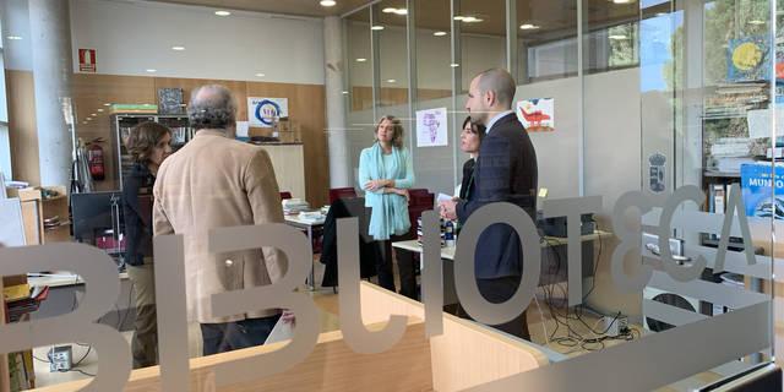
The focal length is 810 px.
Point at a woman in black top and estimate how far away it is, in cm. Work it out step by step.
Position in the image: (140, 233)
Edge pixels: (142, 365), (145, 123)
Size in pixels = sqrt((145 - 142)**2 + (365 - 123)**2) = 242 px
Actual size ~ 143.8 cm
Depth = focal length * actual size / size in pixels = 810 * 143.8 / 242 = 481.3 cm
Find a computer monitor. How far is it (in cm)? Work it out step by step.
Position in the image: (96, 214)
Edge pixels: (74, 226), (121, 201)
Size in pixels = sqrt((121 - 74)**2 + (226 - 201)**2) = 53 px
Actual size ~ 31.7 cm
Depth = focal length * actual size / size in pixels = 810 * 31.7 / 53 = 484.5 cm
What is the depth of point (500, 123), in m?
7.112
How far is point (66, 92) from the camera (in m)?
5.525
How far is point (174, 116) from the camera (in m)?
5.216
